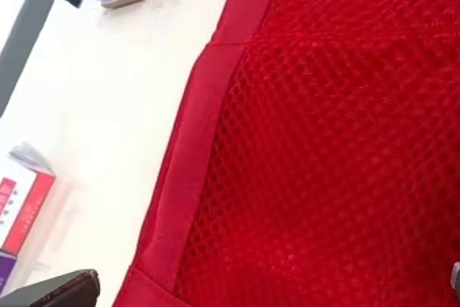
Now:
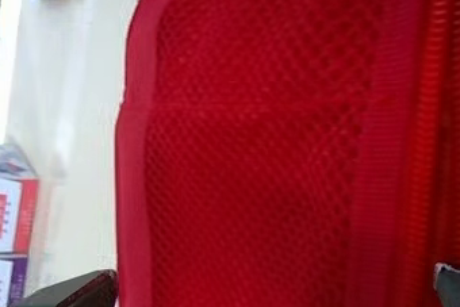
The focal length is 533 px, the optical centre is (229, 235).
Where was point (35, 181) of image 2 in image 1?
[52, 178]
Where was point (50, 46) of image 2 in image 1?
[107, 48]
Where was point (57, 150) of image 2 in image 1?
[91, 142]
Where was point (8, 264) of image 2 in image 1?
out of view
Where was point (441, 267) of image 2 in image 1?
on the gripper
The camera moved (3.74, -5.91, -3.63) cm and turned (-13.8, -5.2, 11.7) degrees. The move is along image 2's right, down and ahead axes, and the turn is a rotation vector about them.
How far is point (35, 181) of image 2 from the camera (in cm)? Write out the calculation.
Same point in image 1: (52, 178)
Lens distortion: small
With the camera's turn undone = (52, 178) rotated by (13.8, 5.2, -11.7) degrees = (76, 80)
Disparity in y = 80 − 181 = -101 px
Pixels from centre = 80 − 235 = -155 px
Depth = (focal length × move down − pixels from centre × move ahead) ÷ disparity = (533 × (-5.91) − (-155) × (-3.63)) ÷ (-101) = (-3150.03 − 562.65) ÷ (-101) = -3712.68 ÷ (-101) = 36.8 cm
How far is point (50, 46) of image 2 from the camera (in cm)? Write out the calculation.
Same point in image 1: (107, 48)
Lens distortion: small
With the camera's turn undone = (107, 48) rotated by (13.8, 5.2, -11.7) degrees = (93, -78)
Disparity in y = -78 − 46 = -124 px
Pixels from centre = -78 − 235 = -313 px
Depth = (focal length × move down − pixels from centre × move ahead) ÷ disparity = (533 × (-5.91) − (-313) × (-3.63)) ÷ (-124) = (-3150.03 − 1136.19) ÷ (-124) = -4286.22 ÷ (-124) = 34.6 cm
